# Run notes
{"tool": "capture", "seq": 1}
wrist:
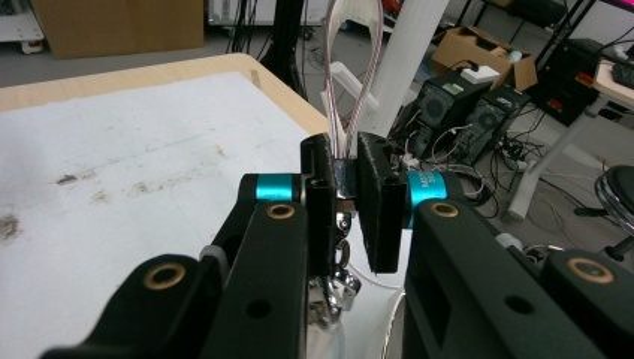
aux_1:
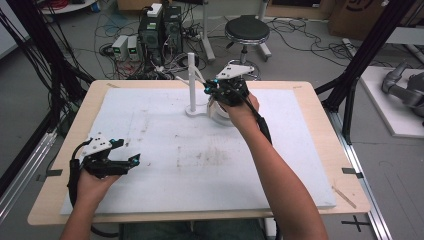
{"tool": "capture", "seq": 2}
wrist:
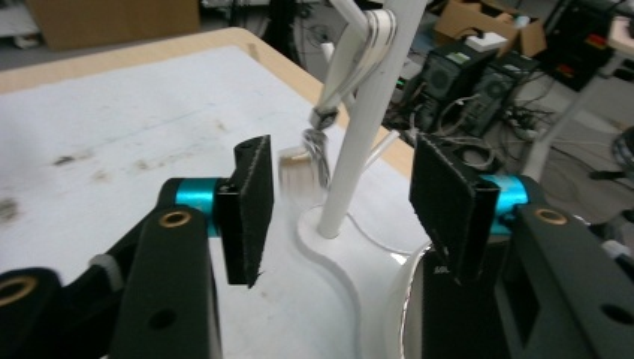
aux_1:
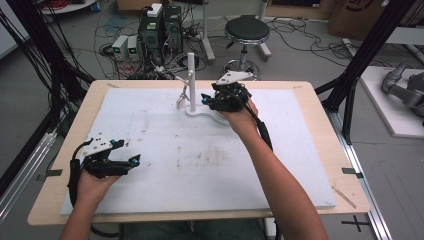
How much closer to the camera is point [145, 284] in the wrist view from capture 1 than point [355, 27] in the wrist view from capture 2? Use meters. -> 0.10m
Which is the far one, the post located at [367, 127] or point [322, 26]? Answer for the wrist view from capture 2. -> point [322, 26]
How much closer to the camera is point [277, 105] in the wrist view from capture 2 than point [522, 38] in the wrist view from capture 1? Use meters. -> 2.12m
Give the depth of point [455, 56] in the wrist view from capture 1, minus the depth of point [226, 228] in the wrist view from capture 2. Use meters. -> 2.31m
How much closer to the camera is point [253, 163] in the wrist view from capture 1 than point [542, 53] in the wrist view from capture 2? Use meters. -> 1.96m
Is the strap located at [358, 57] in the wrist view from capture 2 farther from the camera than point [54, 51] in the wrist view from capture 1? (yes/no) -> no
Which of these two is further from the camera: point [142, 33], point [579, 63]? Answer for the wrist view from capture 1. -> point [579, 63]
